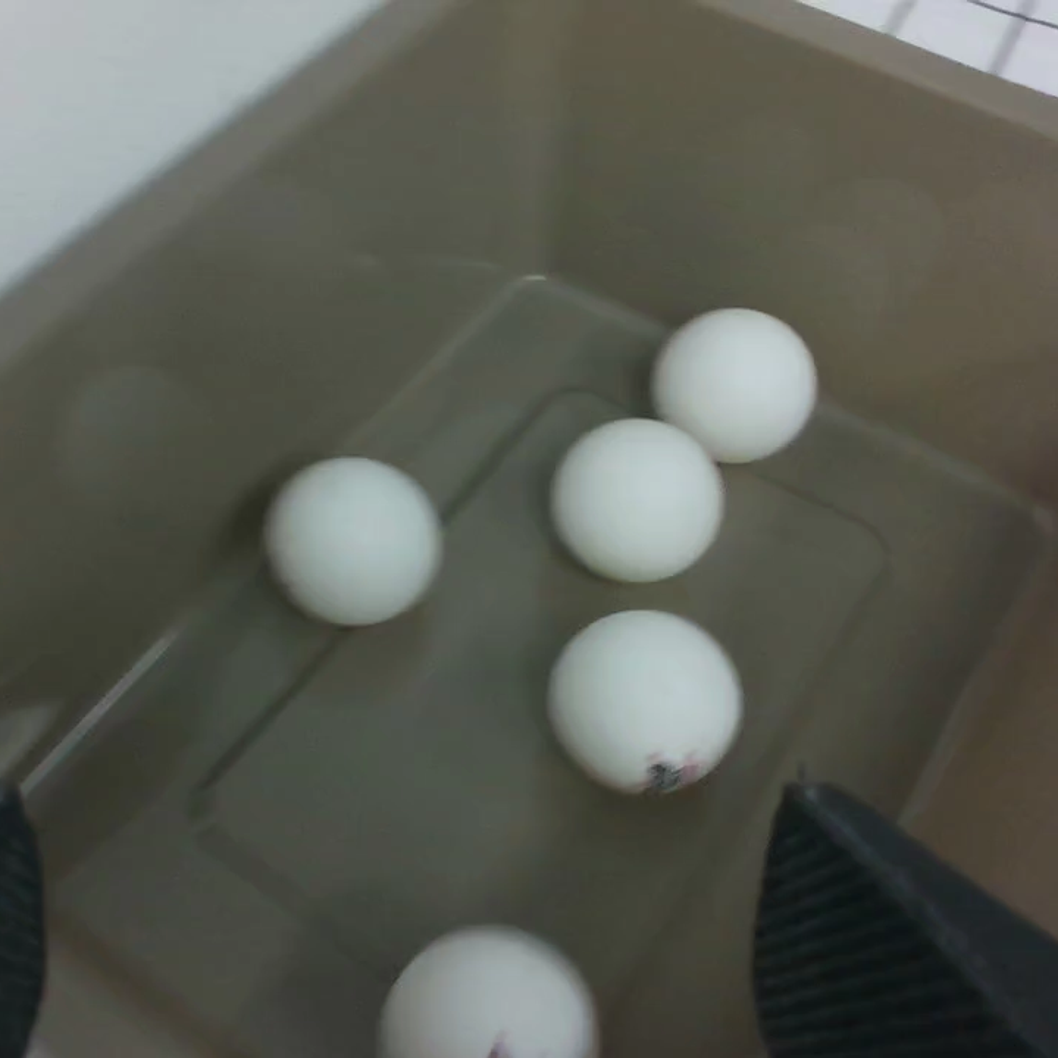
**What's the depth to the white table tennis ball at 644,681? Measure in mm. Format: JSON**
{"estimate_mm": 267}

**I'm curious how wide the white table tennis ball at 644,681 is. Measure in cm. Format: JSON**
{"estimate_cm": 3.9}

